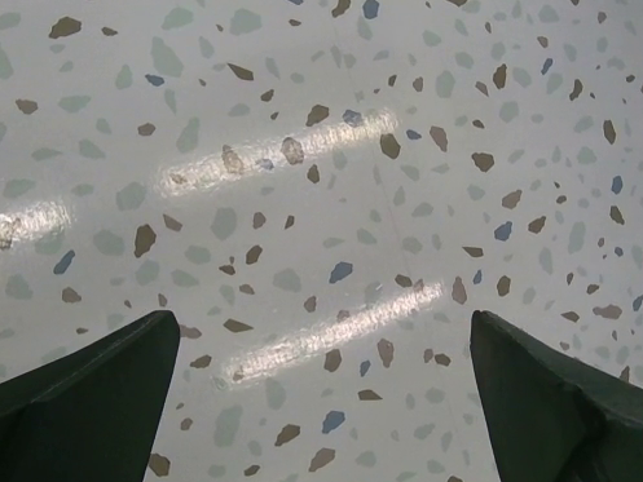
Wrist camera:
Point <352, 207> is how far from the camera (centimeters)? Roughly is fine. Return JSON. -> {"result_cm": 35}
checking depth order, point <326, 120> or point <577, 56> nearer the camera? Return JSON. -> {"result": "point <326, 120>"}
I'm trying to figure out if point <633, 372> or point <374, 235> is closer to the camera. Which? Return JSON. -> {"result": "point <374, 235>"}
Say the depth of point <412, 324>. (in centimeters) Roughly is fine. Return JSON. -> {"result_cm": 36}
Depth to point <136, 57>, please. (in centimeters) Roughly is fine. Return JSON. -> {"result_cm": 31}
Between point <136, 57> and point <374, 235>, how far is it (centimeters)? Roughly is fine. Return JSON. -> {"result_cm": 19}
